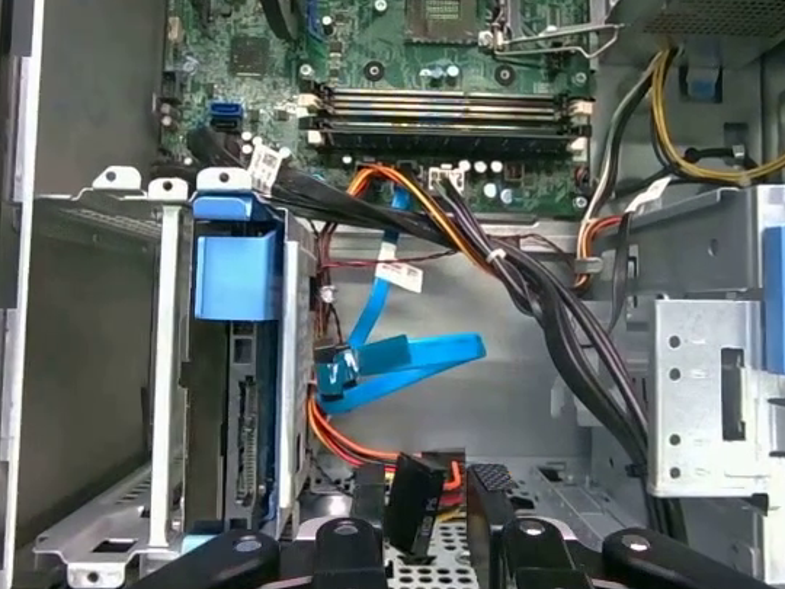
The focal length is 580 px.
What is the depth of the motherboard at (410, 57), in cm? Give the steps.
Real span ≈ 24.3 cm
Edges: (166, 46), (591, 66)
Span in the image = √((591 − 166)² + (66 − 46)²) = 425 px
Depth = focal length × real span ÷ span in the image = 580 × 24.3 ÷ 425 = 33.2 cm
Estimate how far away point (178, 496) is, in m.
0.184
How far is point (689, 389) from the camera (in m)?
0.177
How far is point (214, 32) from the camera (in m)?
0.328
